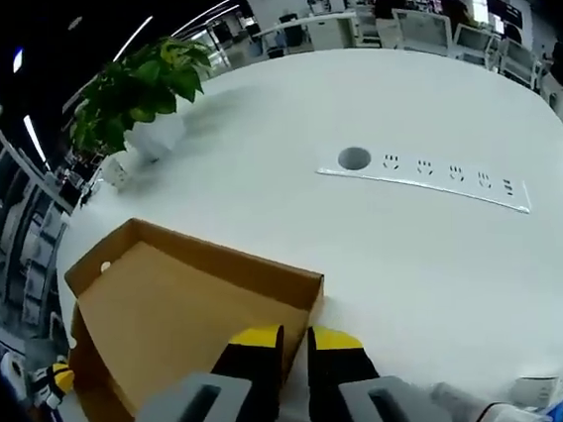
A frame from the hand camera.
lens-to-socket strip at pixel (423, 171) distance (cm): 19.9
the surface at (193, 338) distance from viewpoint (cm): 15.1
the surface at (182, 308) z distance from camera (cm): 17.6
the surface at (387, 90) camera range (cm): 31.6
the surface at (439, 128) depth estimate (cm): 22.6
